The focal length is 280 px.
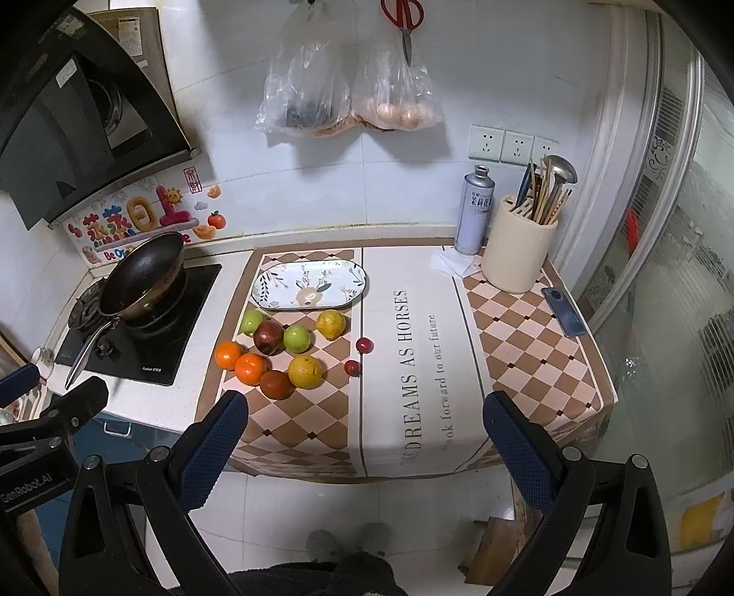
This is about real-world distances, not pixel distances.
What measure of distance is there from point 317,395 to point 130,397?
1.590 ft

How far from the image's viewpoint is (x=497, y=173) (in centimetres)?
63.2

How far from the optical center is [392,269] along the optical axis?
0.717 m

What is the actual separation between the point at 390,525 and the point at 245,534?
639 millimetres

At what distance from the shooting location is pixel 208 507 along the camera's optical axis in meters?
0.936

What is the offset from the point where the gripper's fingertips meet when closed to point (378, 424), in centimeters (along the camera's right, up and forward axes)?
(2.2, -15.9, 33.3)

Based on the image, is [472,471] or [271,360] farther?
[472,471]

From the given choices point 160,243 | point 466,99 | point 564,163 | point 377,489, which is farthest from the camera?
point 377,489

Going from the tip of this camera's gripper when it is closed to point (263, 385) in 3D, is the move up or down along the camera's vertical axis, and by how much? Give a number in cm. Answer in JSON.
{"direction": "down", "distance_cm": 9.7}

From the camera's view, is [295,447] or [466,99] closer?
[295,447]

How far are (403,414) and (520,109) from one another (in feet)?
2.457

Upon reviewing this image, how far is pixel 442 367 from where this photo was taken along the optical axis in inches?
20.77

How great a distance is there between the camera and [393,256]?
29.55 inches

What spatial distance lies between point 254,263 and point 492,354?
66.0 cm

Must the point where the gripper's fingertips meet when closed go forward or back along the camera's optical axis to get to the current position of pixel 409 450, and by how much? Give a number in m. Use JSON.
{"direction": "forward", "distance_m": 0.315}

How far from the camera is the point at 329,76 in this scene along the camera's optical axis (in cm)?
39.9

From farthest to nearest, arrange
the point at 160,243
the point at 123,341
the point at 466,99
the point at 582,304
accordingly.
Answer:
the point at 582,304, the point at 160,243, the point at 123,341, the point at 466,99

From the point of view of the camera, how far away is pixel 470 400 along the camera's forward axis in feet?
1.568

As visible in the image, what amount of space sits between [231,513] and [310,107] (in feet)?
4.867

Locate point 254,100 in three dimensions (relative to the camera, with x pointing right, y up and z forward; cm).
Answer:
(-25.5, 48.7, 48.4)

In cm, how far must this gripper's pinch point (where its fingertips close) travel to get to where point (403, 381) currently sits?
40.3

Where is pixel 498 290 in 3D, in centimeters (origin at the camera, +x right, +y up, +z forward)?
(33.3, 5.2, 65.1)

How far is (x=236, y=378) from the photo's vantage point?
0.529 metres

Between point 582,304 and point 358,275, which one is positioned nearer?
point 358,275

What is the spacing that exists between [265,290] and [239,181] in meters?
0.310

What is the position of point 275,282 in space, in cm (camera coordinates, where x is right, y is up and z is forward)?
(-22.7, 7.3, 69.6)

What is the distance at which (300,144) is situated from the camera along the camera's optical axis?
0.588m
